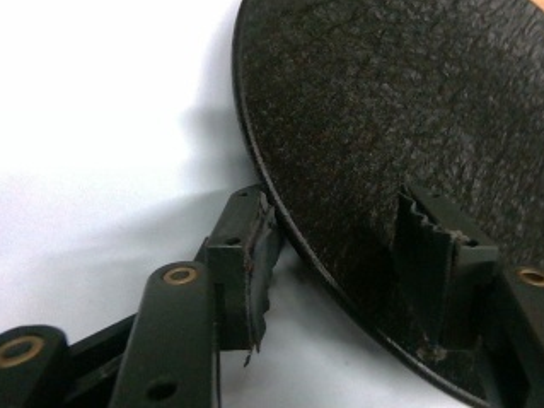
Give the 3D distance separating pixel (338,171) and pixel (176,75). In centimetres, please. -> 6.6 cm or so.
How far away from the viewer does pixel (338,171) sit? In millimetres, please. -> I'd estimate 104 mm.
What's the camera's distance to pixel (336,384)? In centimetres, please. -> Depth: 10.2 cm.
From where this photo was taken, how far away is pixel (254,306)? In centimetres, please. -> Close to 7.6 cm.
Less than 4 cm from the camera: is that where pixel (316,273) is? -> no
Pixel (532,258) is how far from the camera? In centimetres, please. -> About 12.4 cm.
